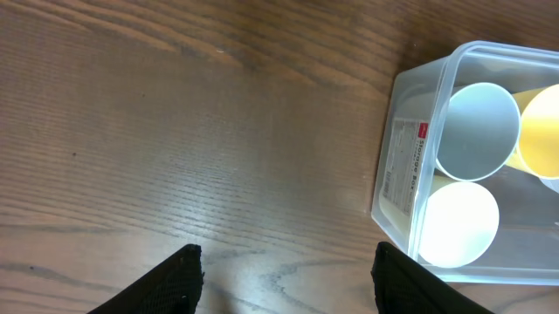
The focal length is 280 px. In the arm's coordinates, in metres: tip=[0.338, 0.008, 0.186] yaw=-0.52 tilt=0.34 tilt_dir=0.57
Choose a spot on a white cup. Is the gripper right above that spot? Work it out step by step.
White cup: at (460, 222)
Going straight down, the gripper lands at: (249, 160)
Offset right in the image ≈ 0.167 m
Offset up in the image ≈ -0.040 m
Image right, in the arm's axes = (cos(yaw), sin(yaw)) = (cos(-0.52), sin(-0.52)) = (0.868, -0.497)
Image up, in the arm's axes = (-sin(yaw), cos(yaw)) = (0.497, 0.868)
Move = offset right × image right + offset up × image up = 0.167 × (0.868, -0.497) + (-0.040) × (0.497, 0.868) = (0.125, -0.118) m
Goal = tip + move = (0.338, 0.008) + (0.125, -0.118) = (0.463, -0.110) m
Length of the move = √(0.125² + (-0.118)²) = 0.172 m
Lined up (within 0.02 m)? 0.172 ≥ 0.02, so no
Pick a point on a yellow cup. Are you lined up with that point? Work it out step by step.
Yellow cup: at (534, 160)
Going straight down, the gripper lands at: (249, 160)
Offset right in the image ≈ 0.234 m
Offset up in the image ≈ 0.010 m
Image right, in the arm's axes = (cos(yaw), sin(yaw)) = (cos(-0.52), sin(-0.52)) = (0.868, -0.497)
Image up, in the arm's axes = (-sin(yaw), cos(yaw)) = (0.497, 0.868)
Move = offset right × image right + offset up × image up = 0.234 × (0.868, -0.497) + 0.010 × (0.497, 0.868) = (0.208, -0.108) m
Goal = tip + move = (0.338, 0.008) + (0.208, -0.108) = (0.546, -0.100) m
Length of the move = √(0.208² + (-0.108)²) = 0.234 m
Lined up (within 0.02 m)? 0.234 ≥ 0.02, so no
